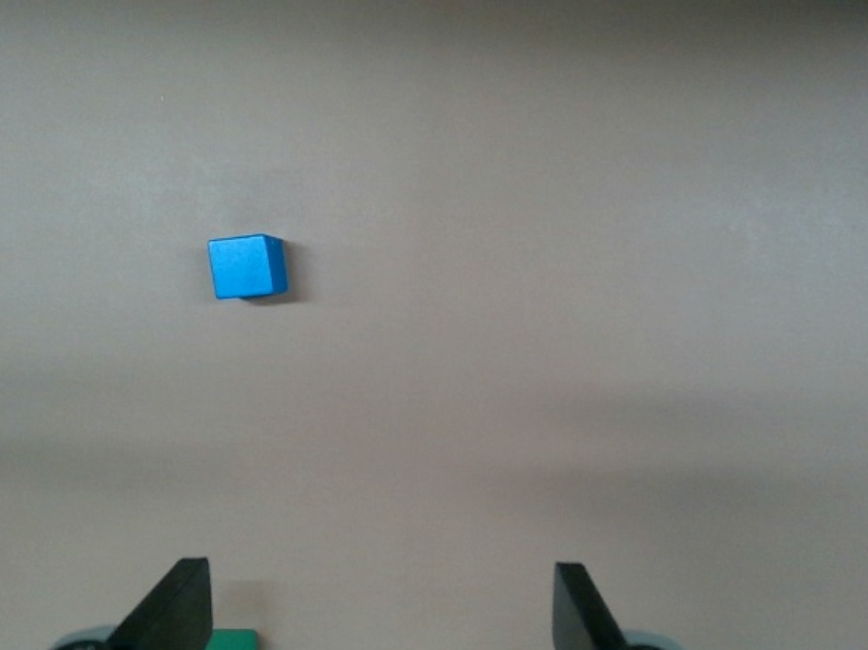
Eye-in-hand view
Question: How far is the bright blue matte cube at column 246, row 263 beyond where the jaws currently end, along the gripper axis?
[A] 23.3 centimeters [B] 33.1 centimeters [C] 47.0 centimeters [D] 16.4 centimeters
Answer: [B] 33.1 centimeters

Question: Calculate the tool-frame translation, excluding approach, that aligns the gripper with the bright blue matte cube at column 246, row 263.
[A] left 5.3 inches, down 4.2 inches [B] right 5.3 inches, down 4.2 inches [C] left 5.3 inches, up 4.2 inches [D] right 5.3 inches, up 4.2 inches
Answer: [C] left 5.3 inches, up 4.2 inches

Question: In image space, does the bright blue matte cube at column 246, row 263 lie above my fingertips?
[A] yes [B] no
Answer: [A] yes

